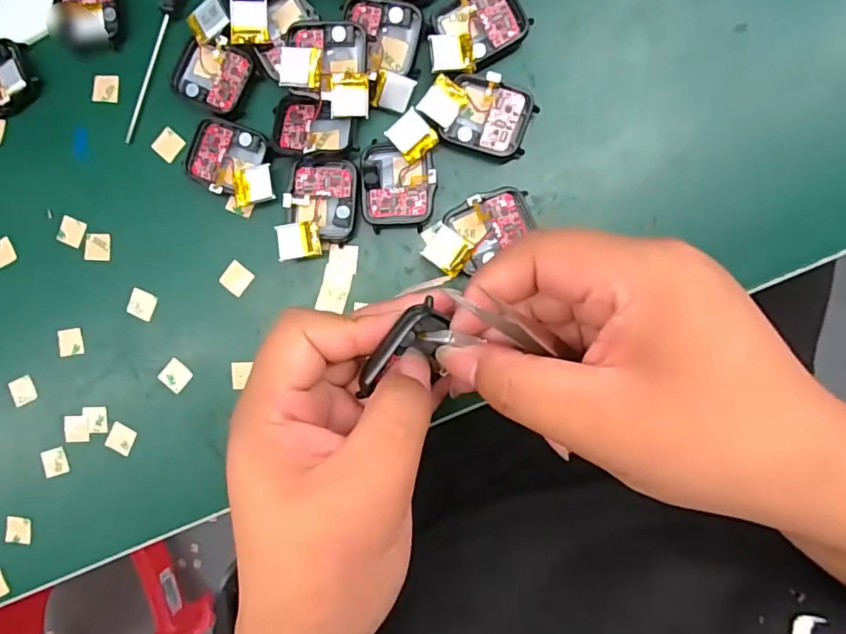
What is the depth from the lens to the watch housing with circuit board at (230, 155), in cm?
29.0
